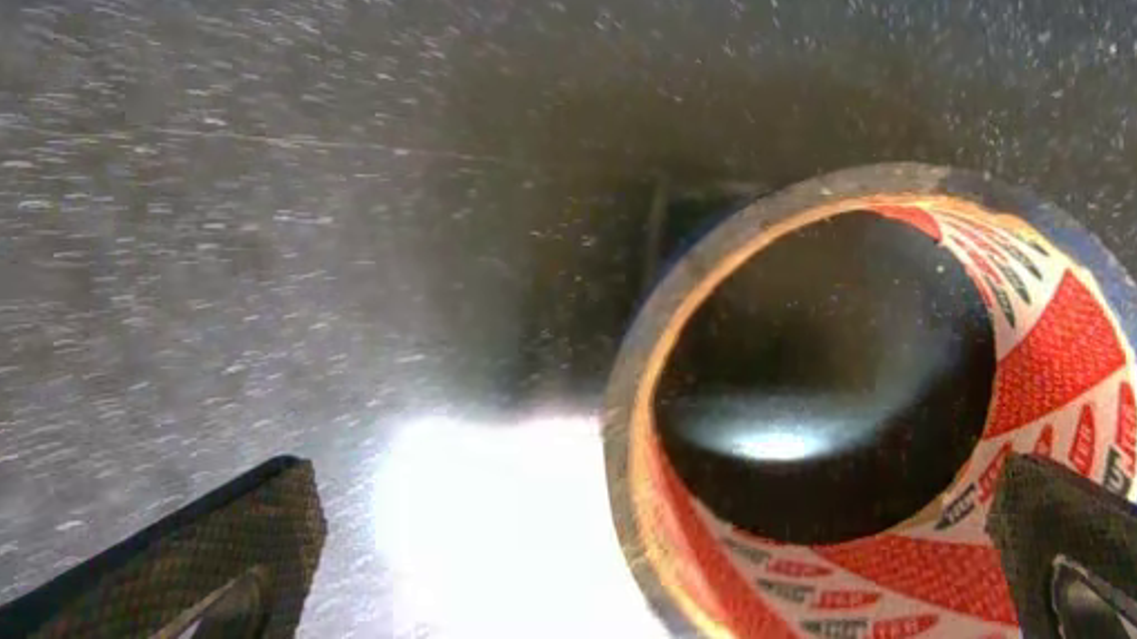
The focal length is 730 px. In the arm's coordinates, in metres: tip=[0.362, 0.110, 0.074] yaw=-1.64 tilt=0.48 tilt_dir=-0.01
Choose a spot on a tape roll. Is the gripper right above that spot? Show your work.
Tape roll: pixel (908, 582)
Spot straight below the gripper: (668, 381)
Error right in the image ≈ 0.046 m
Error up in the image ≈ -0.032 m
Image right, in the arm's axes = (cos(yaw), sin(yaw)) = (cos(-1.64), sin(-1.64)) = (-0.069, -0.998)
Image up, in the arm's axes = (-sin(yaw), cos(yaw)) = (0.998, -0.069)
Move = error right × image right + error up × image up = 0.046 × (-0.069, -0.998) + (-0.032) × (0.998, -0.069) = (-0.035, -0.044) m
Goal = tip + move = (0.362, 0.110) + (-0.035, -0.044) = (0.327, 0.066) m
Length of the move = √((-0.035)² + (-0.044)²) = 0.056 m
Lined up (within 0.02 m)? 0.056 ≥ 0.02, so no
